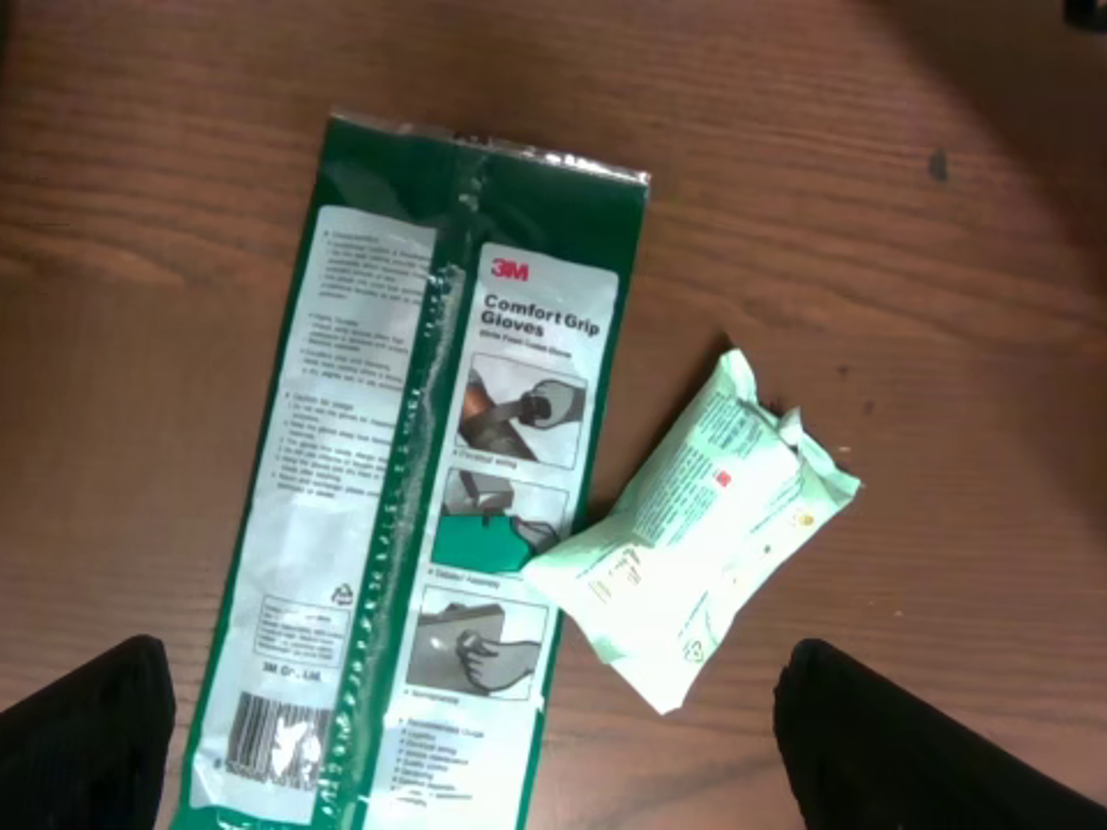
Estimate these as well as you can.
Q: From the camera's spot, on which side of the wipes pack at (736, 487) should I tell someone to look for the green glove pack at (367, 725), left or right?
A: left
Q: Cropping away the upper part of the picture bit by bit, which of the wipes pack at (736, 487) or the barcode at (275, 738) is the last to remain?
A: the barcode
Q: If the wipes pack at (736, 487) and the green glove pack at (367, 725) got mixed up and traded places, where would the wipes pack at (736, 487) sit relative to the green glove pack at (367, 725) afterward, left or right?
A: left
